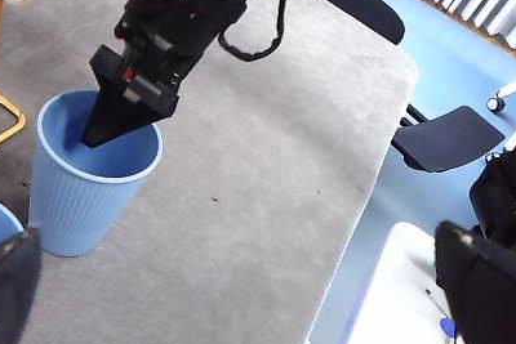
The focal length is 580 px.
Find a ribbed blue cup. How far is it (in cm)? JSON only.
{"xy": [84, 186], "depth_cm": 37.4}
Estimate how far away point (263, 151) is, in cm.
62.4
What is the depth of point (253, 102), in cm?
68.0
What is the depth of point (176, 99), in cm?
40.5
